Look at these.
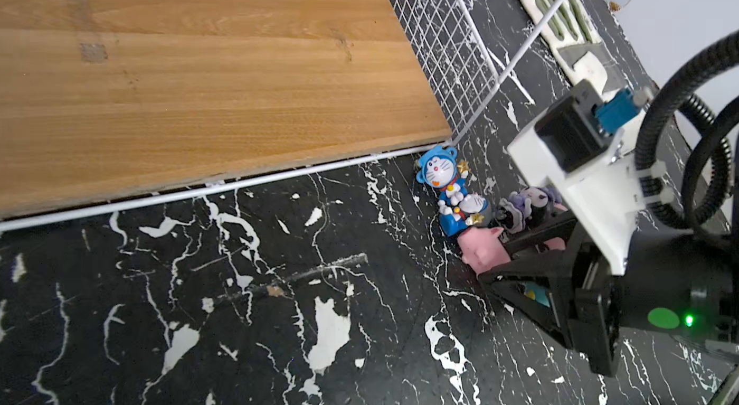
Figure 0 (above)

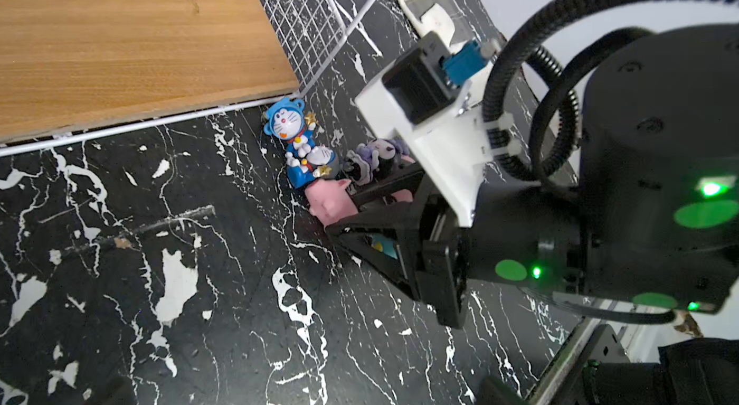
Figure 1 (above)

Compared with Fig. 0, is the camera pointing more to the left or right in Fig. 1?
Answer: right
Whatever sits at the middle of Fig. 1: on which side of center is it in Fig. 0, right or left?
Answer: right
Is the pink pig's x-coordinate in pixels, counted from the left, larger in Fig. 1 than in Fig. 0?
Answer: no
